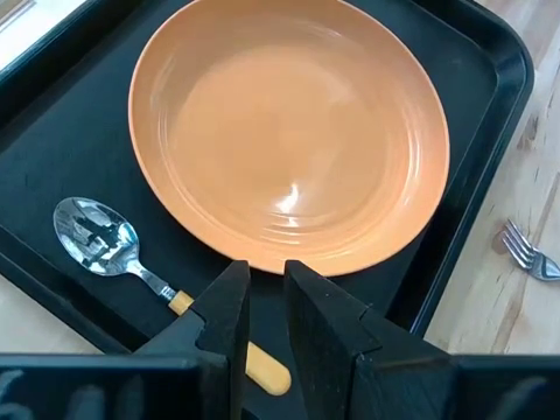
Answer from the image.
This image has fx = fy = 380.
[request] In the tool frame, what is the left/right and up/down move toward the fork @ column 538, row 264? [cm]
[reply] In the tool frame, pointing the fingers straight at the fork @ column 538, row 264 calls for a shift of 24.8 centimetres to the right and 9.5 centimetres down.
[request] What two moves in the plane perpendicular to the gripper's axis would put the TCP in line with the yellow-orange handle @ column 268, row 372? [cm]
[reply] The gripper should go 1.1 centimetres to the right and 13.0 centimetres down.
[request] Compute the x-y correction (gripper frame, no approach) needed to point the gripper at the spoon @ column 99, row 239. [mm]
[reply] The alignment correction needed for the spoon @ column 99, row 239 in gripper coordinates is 102 millimetres to the left and 47 millimetres down.
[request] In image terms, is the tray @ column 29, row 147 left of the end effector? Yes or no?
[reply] yes
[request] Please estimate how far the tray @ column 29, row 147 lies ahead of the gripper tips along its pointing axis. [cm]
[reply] The tray @ column 29, row 147: 18.3 centimetres.
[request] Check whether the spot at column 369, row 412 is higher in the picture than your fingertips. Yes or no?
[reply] No.
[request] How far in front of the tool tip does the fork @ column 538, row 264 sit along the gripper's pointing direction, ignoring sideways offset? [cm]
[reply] Estimated 19.0 centimetres.
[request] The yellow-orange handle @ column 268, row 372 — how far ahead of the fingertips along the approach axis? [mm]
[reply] Estimated 103 millimetres.
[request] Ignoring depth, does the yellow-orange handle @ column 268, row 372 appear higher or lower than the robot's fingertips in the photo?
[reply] The yellow-orange handle @ column 268, row 372 is lower in the photo.
